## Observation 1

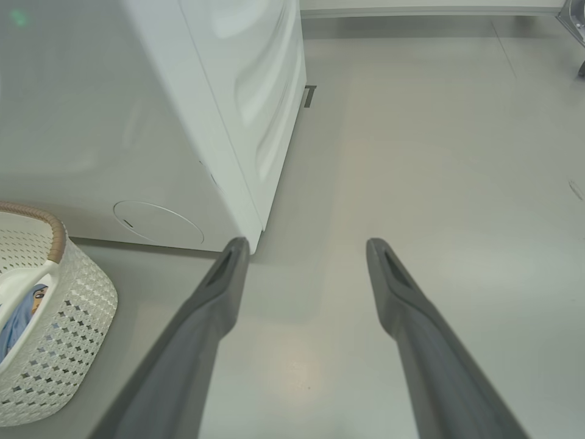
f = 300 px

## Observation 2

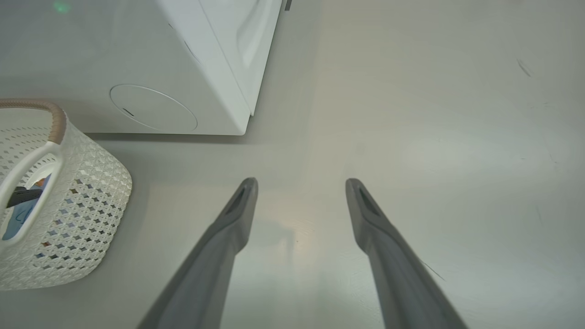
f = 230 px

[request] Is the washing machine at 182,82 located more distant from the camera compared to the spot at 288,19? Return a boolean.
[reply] false
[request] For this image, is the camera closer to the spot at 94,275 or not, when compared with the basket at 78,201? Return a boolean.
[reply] false
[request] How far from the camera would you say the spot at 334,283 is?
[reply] about 11 in
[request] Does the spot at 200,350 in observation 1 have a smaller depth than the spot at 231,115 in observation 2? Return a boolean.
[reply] true
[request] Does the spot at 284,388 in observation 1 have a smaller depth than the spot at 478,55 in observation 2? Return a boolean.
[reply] true
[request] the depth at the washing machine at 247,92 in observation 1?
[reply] about 15 in
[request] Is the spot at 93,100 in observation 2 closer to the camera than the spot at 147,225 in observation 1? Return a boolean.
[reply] true
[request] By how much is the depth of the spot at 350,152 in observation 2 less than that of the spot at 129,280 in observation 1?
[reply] 4 in
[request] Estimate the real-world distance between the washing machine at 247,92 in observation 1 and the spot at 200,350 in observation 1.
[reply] about 14 in
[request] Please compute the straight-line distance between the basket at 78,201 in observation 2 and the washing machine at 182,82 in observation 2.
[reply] about 8 in
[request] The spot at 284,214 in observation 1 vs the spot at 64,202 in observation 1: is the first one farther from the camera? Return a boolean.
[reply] true
